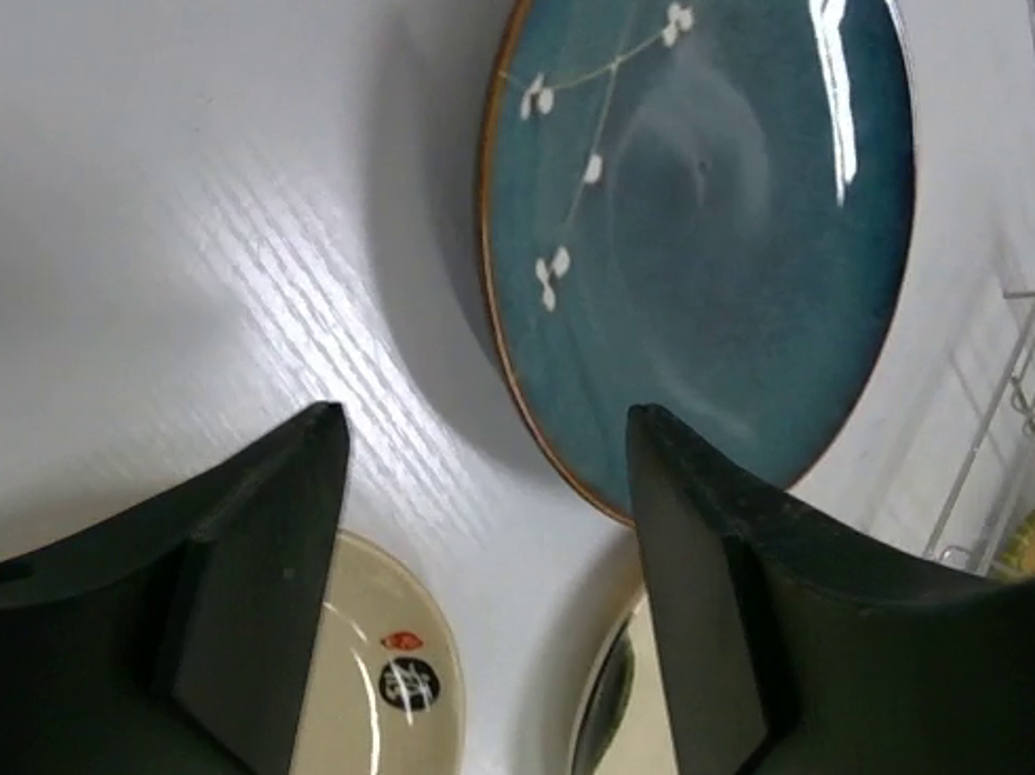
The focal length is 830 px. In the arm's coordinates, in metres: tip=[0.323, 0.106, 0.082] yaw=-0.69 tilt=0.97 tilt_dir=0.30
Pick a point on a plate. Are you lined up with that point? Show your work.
Plate: pixel (694, 188)
Spot straight below the gripper: (313, 364)
Offset right in the picture ≈ 0.136 m
Offset up in the picture ≈ 0.046 m
Picture right, in the arm's axes = (cos(yaw), sin(yaw)) = (cos(-0.69), sin(-0.69)) = (0.771, -0.637)
Picture up, in the arm's axes = (-sin(yaw), cos(yaw)) = (0.637, 0.771)
Move = offset right · picture right + offset up · picture up = 0.136 · (0.771, -0.637) + 0.046 · (0.637, 0.771) = (0.134, -0.051) m
Goal = tip + move = (0.323, 0.106) + (0.134, -0.051) = (0.457, 0.055) m
Length of the move = √(0.134² + (-0.051)²) = 0.143 m
Lined up (within 0.02 m)? 0.143 ≥ 0.02, so no
